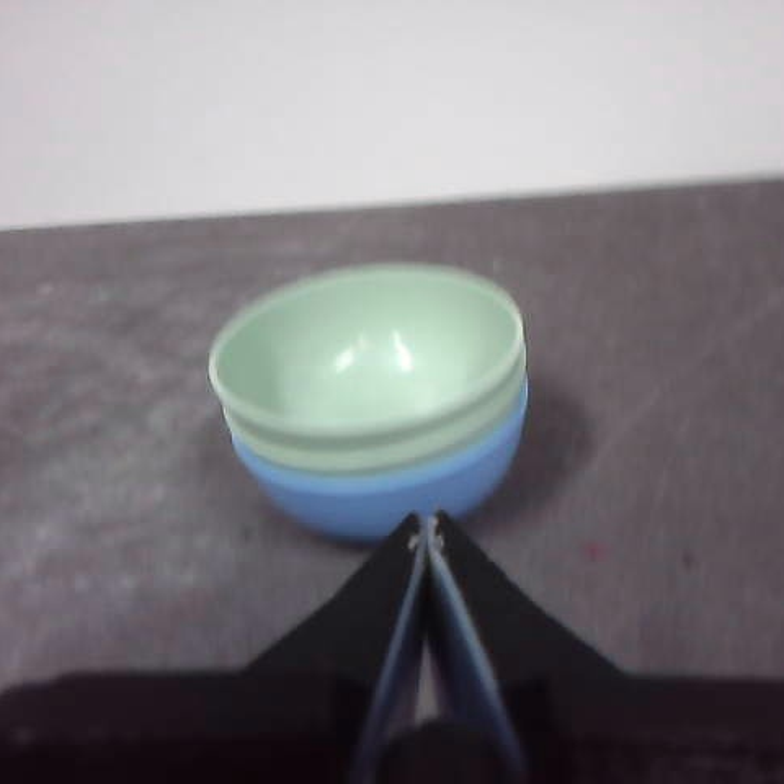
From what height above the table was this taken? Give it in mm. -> 225 mm
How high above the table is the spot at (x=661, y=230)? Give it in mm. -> 0 mm
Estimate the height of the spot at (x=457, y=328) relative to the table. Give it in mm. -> 62 mm
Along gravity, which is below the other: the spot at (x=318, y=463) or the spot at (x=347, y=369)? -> the spot at (x=347, y=369)
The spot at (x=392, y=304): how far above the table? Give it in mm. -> 70 mm
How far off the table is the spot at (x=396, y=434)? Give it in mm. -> 73 mm
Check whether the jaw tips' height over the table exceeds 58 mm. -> yes
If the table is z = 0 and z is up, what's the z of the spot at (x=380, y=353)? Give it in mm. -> 45 mm
